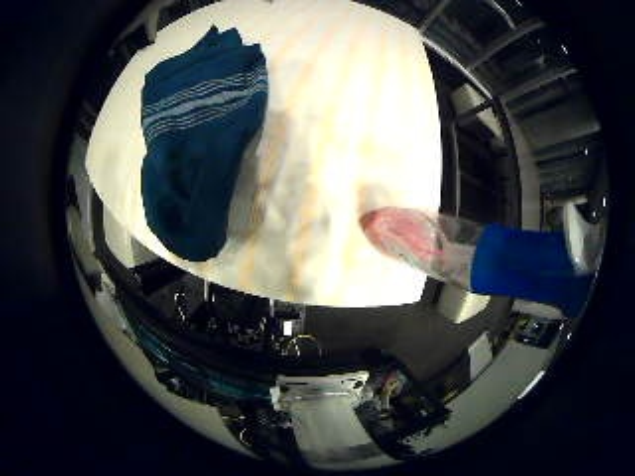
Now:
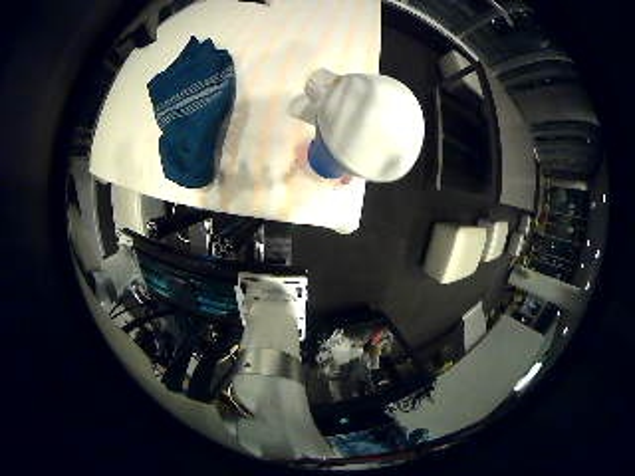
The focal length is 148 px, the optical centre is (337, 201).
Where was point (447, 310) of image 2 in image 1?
[455, 344]
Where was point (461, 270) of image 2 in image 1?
[473, 308]
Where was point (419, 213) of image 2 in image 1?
hidden
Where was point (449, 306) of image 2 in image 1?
[457, 340]
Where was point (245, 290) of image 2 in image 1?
[285, 391]
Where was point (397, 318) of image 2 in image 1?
[408, 359]
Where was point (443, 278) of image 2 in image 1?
[457, 318]
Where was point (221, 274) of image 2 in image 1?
[248, 374]
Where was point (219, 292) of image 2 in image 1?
[244, 387]
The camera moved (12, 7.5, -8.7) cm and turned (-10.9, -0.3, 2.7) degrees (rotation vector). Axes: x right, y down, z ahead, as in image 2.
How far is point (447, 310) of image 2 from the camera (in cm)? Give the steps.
In image 1: (455, 344)
Lens distortion: too large to triangulate
Estimated depth ≈ 155.9 cm
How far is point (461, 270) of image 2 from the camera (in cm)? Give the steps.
In image 1: (473, 308)
Lens distortion: too large to triangulate
Estimated depth ≈ 98.8 cm
